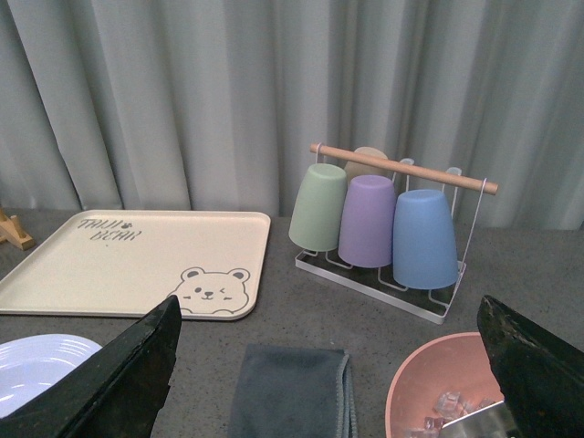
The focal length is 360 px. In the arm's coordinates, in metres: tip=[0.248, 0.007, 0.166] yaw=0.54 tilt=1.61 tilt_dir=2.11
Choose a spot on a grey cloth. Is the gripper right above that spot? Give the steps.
Grey cloth: at (292, 391)
Going straight down, the gripper lands: below the picture
Gap right in the picture: about -0.016 m
Gap up in the picture: about 0.172 m
Picture right, in the arm's axes = (cos(yaw), sin(yaw)) = (cos(0.54), sin(0.54)) = (0.858, 0.514)
Picture up, in the arm's axes = (-sin(yaw), cos(yaw)) = (-0.514, 0.858)
Move = gap right * picture right + gap up * picture up = -0.016 * (0.858, 0.514) + 0.172 * (-0.514, 0.858) = (-0.102, 0.139) m
Target = tip + move = (0.248, 0.007) + (-0.102, 0.139) = (0.146, 0.146) m
Length of the move = sqrt((-0.102)^2 + 0.139^2) = 0.172 m
Lined up (within 0.02 m)? 0.172 >= 0.02, so no
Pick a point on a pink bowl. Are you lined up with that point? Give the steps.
Pink bowl: at (446, 382)
Going straight down, the gripper lands: below the picture
Gap right in the picture: about 0.128 m
Gap up in the picture: about 0.148 m
Picture right, in the arm's axes = (cos(yaw), sin(yaw)) = (cos(0.54), sin(0.54)) = (0.858, 0.514)
Picture up, in the arm's axes = (-sin(yaw), cos(yaw)) = (-0.514, 0.858)
Move = gap right * picture right + gap up * picture up = 0.128 * (0.858, 0.514) + 0.148 * (-0.514, 0.858) = (0.034, 0.193) m
Target = tip + move = (0.248, 0.007) + (0.034, 0.193) = (0.282, 0.200) m
Length of the move = sqrt(0.034^2 + 0.193^2) = 0.196 m
Lined up (within 0.02 m)? 0.196 >= 0.02, so no
